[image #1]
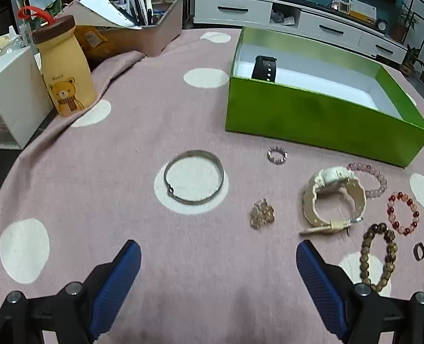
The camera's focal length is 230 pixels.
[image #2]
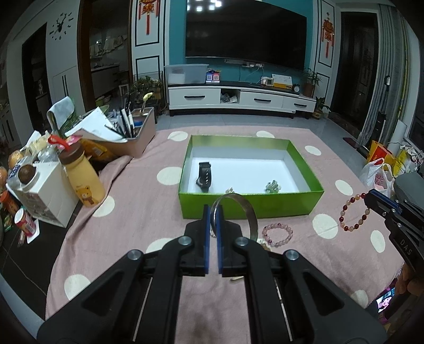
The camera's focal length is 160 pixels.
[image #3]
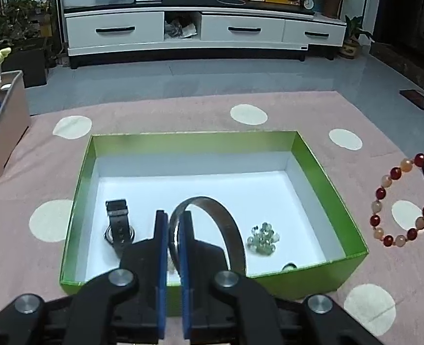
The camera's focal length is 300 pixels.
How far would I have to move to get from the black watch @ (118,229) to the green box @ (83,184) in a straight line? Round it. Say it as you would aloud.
Seven centimetres.

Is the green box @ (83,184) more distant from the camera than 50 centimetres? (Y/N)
N.

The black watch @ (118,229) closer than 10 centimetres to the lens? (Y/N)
N.

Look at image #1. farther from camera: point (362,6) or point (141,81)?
Point (362,6).

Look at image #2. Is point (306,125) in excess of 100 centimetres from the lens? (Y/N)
Y.

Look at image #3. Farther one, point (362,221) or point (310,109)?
Point (310,109).

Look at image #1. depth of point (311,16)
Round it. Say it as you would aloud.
One hundred forty-four centimetres.

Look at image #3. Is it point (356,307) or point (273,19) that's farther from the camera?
Point (273,19).

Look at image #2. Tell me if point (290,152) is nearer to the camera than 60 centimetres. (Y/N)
Y.

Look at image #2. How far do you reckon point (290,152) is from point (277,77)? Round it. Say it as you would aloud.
Two hundred nine centimetres.

